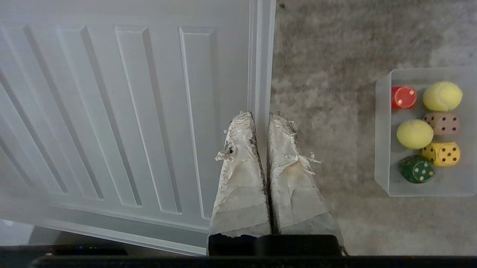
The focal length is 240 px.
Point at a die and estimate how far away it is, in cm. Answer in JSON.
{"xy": [443, 124], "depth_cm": 50.9}
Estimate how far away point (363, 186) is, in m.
0.58
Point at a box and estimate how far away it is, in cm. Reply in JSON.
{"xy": [384, 149], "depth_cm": 52.1}
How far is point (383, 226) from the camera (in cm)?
58.6
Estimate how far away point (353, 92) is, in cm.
56.7
